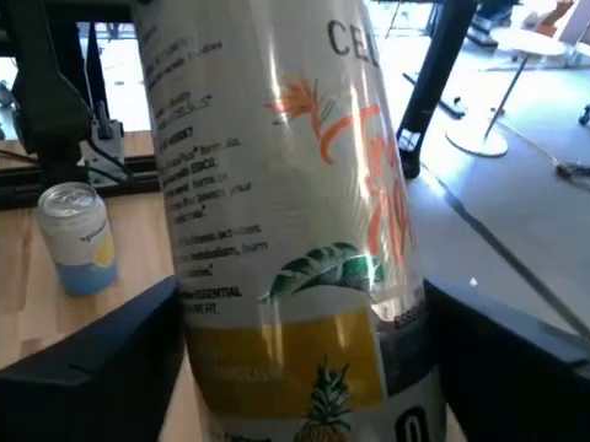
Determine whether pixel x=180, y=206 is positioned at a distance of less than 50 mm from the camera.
nope
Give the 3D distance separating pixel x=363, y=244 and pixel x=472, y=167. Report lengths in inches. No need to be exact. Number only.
104
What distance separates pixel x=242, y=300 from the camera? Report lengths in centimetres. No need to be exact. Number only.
8
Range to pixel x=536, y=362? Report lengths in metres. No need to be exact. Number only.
0.07
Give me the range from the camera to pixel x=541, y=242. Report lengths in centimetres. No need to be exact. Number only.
203
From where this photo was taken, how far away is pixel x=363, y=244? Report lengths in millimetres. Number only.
78
